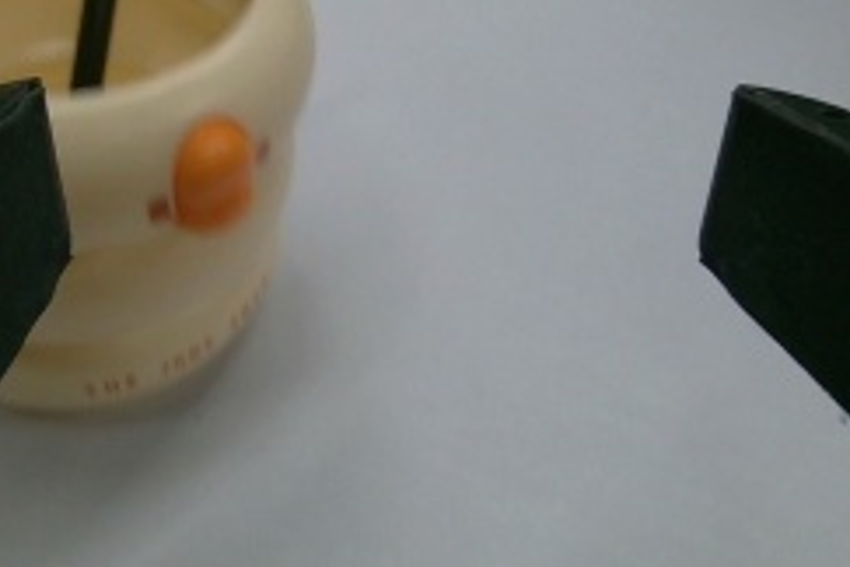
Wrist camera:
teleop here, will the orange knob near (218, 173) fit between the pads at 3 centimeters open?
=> yes
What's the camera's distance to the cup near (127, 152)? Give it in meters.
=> 0.121 meters
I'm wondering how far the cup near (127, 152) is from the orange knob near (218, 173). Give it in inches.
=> 0.6 inches
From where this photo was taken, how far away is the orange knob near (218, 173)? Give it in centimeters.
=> 12.7 centimeters
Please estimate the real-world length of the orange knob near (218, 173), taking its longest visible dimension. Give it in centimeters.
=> 2.0 centimeters
